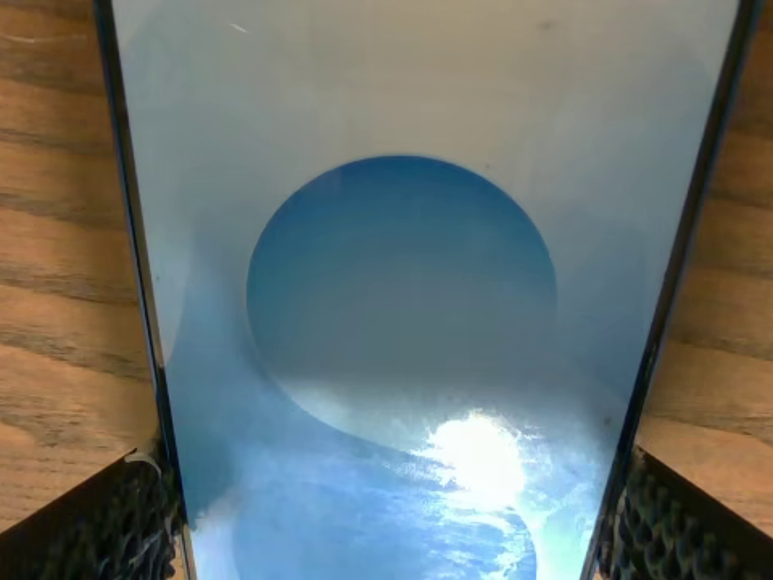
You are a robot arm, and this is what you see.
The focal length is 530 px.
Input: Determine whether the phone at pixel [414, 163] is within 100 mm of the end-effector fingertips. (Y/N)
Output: Y
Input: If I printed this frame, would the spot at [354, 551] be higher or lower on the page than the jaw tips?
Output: lower
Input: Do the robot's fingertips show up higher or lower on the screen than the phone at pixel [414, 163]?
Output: lower
